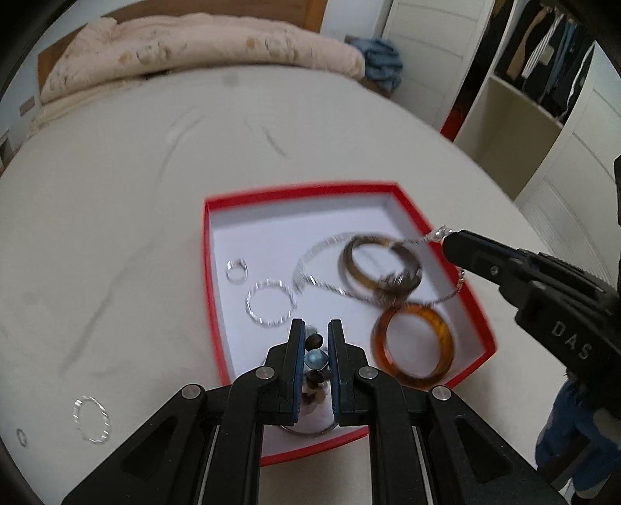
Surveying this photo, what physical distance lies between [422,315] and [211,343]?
0.179 metres

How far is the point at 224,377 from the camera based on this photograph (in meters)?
0.124

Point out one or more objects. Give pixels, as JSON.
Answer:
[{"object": "dark bangle", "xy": [382, 264]}, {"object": "beaded bracelet", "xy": [313, 357]}, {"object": "silver chain", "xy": [322, 287]}]

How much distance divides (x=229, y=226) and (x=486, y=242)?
0.695 ft

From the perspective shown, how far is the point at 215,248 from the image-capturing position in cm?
20.6

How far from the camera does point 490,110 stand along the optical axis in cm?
88.8

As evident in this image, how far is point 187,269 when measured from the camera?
18.9 cm

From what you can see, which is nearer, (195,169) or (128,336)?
(128,336)

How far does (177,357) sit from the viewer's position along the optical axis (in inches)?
5.77

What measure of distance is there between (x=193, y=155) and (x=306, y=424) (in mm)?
350

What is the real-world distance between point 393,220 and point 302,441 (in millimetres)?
240

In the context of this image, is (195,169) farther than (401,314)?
Yes

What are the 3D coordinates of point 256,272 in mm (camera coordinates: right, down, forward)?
(-50, 7, 200)

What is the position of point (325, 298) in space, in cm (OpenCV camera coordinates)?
(0.9, 2.9, 19.8)

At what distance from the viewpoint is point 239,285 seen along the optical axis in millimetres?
191

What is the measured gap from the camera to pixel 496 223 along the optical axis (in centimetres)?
35.2

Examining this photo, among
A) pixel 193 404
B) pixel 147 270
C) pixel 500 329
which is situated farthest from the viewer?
pixel 500 329

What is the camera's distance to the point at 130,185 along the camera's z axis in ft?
0.769
